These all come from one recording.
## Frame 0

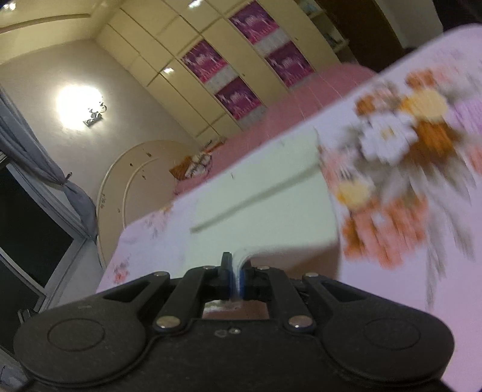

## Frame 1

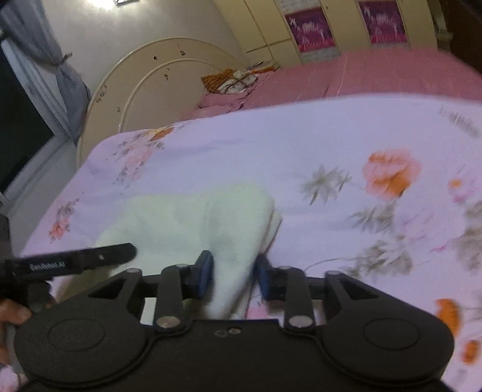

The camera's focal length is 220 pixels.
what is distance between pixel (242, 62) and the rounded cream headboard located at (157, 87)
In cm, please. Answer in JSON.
{"answer_cm": 118}

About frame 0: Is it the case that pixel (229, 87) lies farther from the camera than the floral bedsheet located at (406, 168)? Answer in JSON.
{"answer": true}

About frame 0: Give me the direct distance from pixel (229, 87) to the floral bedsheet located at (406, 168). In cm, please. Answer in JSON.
{"answer_cm": 260}

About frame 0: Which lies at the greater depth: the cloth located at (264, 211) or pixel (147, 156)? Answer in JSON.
{"answer": "pixel (147, 156)"}

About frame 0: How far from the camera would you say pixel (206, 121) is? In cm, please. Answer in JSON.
{"answer_cm": 276}

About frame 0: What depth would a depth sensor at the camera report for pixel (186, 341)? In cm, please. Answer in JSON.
{"answer_cm": 5}

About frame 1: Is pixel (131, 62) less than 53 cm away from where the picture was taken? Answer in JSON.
{"answer": false}

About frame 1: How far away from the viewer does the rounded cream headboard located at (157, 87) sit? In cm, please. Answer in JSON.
{"answer_cm": 128}

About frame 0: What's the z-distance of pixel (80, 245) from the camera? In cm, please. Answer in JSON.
{"answer_cm": 132}

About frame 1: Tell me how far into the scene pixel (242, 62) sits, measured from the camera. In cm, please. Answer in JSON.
{"answer_cm": 201}

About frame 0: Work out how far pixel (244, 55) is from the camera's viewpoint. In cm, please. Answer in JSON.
{"answer_cm": 218}

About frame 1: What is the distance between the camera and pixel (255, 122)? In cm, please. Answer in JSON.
{"answer_cm": 35}

